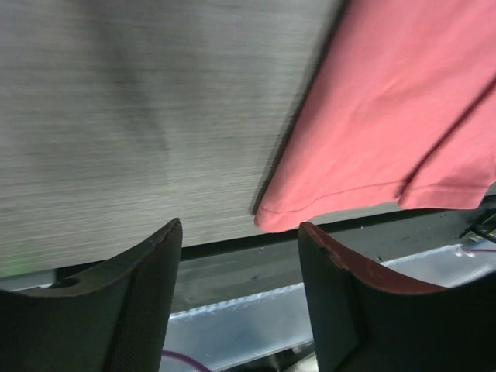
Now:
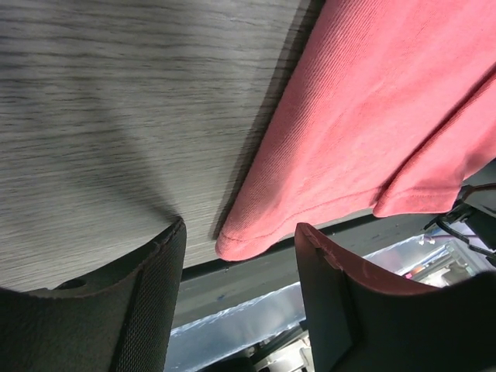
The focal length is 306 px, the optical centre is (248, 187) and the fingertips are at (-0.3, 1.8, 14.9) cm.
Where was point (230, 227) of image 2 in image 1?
[268, 199]
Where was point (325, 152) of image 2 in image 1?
[349, 138]
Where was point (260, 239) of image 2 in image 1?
[292, 214]
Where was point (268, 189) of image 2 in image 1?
[299, 164]
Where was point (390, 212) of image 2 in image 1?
[415, 205]
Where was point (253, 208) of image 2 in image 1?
[287, 183]
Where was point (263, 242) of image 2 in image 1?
[294, 218]
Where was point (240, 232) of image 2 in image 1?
[276, 203]
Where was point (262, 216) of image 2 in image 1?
[294, 191]
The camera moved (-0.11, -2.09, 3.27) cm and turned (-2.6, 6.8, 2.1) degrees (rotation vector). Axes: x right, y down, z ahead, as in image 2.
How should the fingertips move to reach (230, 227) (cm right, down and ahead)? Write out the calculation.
Match in image 1: (268, 199)
Lens distortion: small
Corrected for the turn = (268, 199) rotated by (2.6, -6.8, -2.1) degrees = (232, 185)
Parallax in y = 185 - 227 = -42 px
Pixels from centre = 185 - 187 = -2 px
Depth = (focal length · move down - pixels from centre · move ahead) / parallax = (306 · (-2.09) - (-2) · 3.27) / (-42) = (-639.54 - (-6.54)) / (-42) = -633 / (-42) = 15.1 cm
Right of the camera = (x - centre x) · depth / focal length = (230 - 248) · 15.1 / 306 = -0.9 cm
Down from the camera = (y - centre y) · depth / focal length = (227 - 187) · 15.1 / 306 = 2.0 cm
Offset = (right, down, depth) - fingertips = (-0.9, 2.0, 15.1) - (-0.3, 1.8, 14.9) = (-0.6, 0.2, 0.2) cm
Would closing now pinch that exact spot? yes
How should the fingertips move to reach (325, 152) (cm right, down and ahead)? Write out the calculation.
Match in image 1: (349, 138)
Lens distortion: small
Corrected for the turn = (349, 138) rotated by (2.6, -6.8, -2.1) degrees = (309, 122)
Parallax in y = 122 - 152 = -30 px
Pixels from centre = 122 - 187 = -65 px
Depth = (focal length · move down - pixels from centre · move ahead) / parallax = (306 · (-2.09) - (-65) · 3.27) / (-30) = (-639.54 - (-212.55)) / (-30) = -426.99 / (-30) = 14.2 cm
Right of the camera = (x - centre x) · depth / focal length = (325 - 248) · 14.2 / 306 = 3.6 cm
Down from the camera = (y - centre y) · depth / focal length = (152 - 187) · 14.2 / 306 = -1.6 cm
Offset = (right, down, depth) - fingertips = (3.6, -1.6, 14.2) - (-0.3, 1.8, 14.9) = (3.9, -3.4, -0.7) cm
Would closing now pinch that exact spot? no
